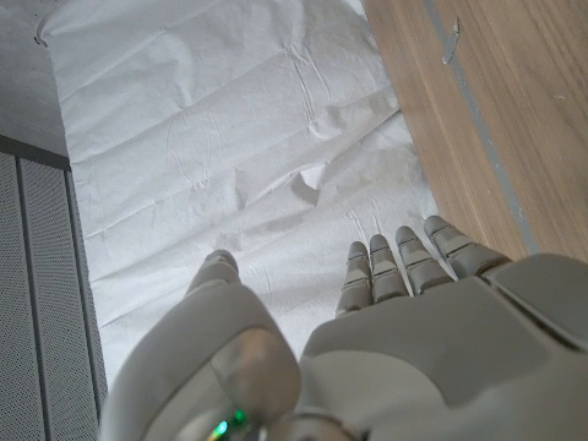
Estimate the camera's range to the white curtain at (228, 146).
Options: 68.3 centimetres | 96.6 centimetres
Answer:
68.3 centimetres
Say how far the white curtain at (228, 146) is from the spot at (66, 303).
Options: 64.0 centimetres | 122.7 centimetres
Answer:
122.7 centimetres
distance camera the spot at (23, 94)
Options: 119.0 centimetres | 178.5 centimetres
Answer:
119.0 centimetres
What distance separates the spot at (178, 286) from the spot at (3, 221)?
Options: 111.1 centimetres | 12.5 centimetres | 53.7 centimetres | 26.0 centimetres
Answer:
111.1 centimetres
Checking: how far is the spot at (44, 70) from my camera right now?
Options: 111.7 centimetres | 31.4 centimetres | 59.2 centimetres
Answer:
111.7 centimetres
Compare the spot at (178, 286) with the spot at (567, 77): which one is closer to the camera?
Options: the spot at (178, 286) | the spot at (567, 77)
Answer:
the spot at (567, 77)
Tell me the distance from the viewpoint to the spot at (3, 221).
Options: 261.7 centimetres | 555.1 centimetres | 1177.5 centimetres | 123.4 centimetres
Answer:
123.4 centimetres
